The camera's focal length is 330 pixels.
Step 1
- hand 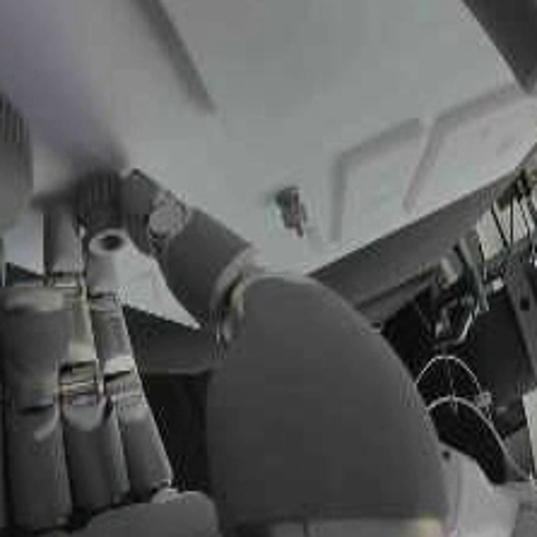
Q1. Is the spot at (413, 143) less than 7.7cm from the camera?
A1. No

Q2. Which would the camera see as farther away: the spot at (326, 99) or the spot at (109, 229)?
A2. The spot at (326, 99)

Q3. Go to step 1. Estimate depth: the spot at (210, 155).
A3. 13.0cm

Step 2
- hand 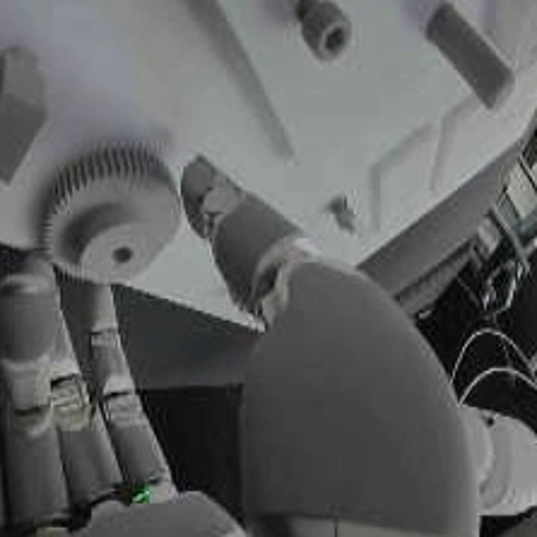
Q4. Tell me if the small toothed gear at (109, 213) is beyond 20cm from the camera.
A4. No

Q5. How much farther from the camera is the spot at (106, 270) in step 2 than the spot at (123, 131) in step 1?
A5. 2.4cm

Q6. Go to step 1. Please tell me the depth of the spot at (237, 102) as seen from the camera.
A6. 9.6cm

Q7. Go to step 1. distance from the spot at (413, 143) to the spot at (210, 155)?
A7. 11.5cm

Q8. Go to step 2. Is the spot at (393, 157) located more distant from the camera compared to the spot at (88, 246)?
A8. Yes

